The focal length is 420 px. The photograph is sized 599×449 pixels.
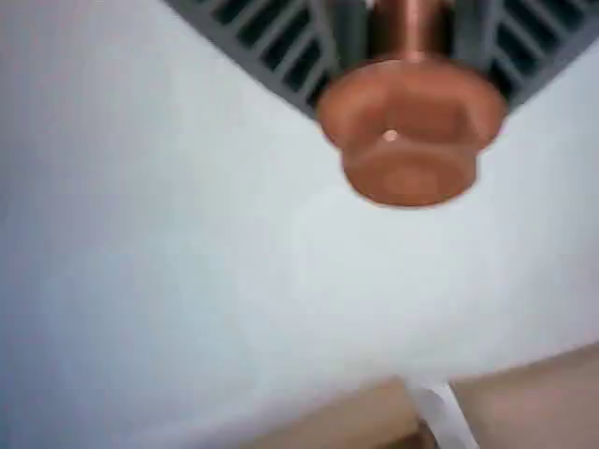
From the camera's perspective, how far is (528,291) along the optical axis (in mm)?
248

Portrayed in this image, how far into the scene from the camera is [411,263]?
26.6cm

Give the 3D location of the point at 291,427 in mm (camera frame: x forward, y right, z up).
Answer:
(269, -5, -129)

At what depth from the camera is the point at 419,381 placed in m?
0.257

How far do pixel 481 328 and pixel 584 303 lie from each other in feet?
0.189

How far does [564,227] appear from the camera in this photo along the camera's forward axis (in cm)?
24.7

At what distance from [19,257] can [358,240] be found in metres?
0.263

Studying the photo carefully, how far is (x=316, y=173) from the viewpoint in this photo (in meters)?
0.286

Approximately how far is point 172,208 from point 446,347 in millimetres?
205

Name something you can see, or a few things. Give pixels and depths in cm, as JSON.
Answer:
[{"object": "held bolt", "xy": [407, 131], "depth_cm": 7.0}]

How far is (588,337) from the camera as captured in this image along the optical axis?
24.0cm

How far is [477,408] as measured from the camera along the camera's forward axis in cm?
24.9

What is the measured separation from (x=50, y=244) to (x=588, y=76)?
1.264 feet

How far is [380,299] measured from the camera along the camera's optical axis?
0.878 feet

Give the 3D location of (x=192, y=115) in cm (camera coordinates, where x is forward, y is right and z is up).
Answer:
(31.1, -7.9, 8.0)
